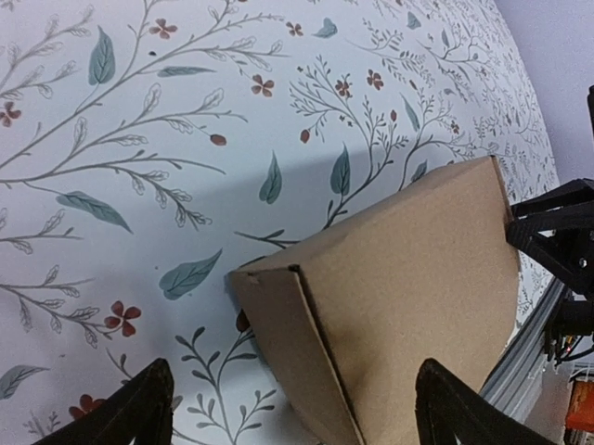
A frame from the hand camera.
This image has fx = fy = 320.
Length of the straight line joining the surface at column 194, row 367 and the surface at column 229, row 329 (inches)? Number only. 0.9
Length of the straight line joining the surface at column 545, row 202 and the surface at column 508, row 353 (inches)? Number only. 8.2
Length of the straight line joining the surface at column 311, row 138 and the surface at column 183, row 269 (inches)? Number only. 3.8
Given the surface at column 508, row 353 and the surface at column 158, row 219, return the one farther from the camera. surface at column 508, row 353
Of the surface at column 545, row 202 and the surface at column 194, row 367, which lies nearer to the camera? surface at column 194, row 367
